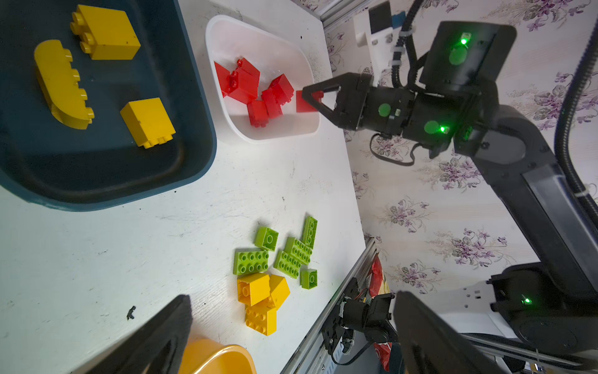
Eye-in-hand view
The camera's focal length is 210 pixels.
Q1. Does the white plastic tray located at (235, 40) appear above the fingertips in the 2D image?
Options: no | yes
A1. yes

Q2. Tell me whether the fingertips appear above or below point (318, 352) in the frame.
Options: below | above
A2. above

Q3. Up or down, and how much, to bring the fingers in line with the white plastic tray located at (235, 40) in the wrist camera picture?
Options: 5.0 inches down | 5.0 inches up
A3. 5.0 inches up

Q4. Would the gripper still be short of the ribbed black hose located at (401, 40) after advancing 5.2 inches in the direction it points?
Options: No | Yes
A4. Yes

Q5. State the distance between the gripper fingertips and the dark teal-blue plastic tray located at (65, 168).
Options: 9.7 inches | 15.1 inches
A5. 9.7 inches

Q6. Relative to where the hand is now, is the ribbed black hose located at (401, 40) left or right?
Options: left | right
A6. right

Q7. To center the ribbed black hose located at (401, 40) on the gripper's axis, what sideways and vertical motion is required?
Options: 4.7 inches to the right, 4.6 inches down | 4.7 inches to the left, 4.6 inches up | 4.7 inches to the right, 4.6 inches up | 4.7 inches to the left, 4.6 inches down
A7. 4.7 inches to the right, 4.6 inches up

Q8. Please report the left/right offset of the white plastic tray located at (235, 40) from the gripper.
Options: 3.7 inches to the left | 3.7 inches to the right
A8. 3.7 inches to the left

